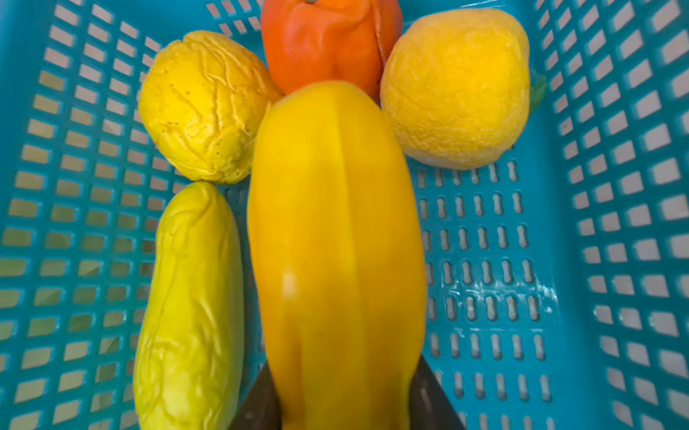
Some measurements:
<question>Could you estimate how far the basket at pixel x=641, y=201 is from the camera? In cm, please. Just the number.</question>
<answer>11.5</answer>
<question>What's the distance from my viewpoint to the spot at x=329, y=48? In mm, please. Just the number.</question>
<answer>140</answer>
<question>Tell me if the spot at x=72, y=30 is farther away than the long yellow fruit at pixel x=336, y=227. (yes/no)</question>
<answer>Yes.</answer>
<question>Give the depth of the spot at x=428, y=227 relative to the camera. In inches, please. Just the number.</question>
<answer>6.9</answer>
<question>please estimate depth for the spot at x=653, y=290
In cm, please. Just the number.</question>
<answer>11.4</answer>
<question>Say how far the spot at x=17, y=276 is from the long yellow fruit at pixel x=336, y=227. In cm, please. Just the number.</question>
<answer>13.5</answer>
